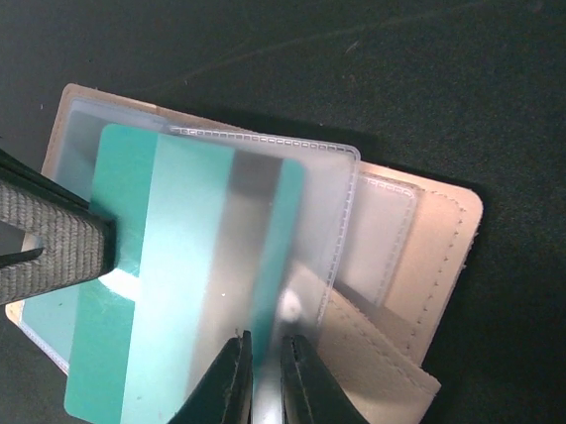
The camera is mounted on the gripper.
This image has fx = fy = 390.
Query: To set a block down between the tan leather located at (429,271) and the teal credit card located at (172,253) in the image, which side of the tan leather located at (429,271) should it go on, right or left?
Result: Left.
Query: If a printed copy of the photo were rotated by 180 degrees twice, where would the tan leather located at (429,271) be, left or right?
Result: Right.
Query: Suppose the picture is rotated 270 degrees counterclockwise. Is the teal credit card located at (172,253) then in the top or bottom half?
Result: Top.
